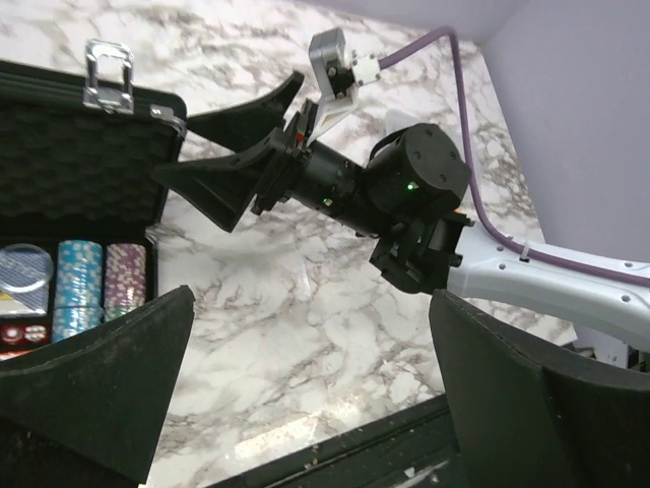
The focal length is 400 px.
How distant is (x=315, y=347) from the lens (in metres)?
0.544

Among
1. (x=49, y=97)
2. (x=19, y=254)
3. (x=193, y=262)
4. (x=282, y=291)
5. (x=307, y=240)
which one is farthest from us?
(x=307, y=240)

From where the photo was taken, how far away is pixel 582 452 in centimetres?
6.3

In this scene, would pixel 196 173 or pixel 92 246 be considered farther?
pixel 92 246

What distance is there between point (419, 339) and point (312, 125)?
1.415 ft

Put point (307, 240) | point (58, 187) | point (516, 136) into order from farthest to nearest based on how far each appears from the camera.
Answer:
point (516, 136)
point (307, 240)
point (58, 187)

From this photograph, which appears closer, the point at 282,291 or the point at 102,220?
the point at 102,220

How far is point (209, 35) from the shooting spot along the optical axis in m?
0.601

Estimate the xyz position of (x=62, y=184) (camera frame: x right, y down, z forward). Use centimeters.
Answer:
(-23.6, -5.7, 35.1)

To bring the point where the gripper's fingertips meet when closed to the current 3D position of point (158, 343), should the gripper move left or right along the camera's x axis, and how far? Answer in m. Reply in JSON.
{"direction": "left", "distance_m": 0.044}

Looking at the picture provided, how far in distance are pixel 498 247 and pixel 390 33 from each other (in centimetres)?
63.3

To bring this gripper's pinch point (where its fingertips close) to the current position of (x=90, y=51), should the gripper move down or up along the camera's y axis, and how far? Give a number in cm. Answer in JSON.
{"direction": "up", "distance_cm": 13.9}

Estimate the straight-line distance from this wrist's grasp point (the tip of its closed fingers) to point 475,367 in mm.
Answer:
65

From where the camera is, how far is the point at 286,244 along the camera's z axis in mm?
567

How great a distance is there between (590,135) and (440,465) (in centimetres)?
68.5

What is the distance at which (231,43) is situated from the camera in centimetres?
61.5

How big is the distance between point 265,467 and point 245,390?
0.093m

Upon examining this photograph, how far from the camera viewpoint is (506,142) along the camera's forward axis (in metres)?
0.893

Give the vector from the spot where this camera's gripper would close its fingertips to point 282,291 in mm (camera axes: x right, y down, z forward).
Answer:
(-55, 39, 396)

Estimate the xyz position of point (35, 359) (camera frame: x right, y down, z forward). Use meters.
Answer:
(-0.062, 0.023, 0.083)

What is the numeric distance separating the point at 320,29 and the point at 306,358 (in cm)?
57.1

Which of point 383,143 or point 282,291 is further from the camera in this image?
point 282,291

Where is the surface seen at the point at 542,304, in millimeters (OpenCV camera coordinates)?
(185, 48, 339)

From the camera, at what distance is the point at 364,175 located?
33.6cm

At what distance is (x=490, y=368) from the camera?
0.095 metres

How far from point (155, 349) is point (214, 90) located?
1.779 ft

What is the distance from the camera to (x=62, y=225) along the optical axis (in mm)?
405
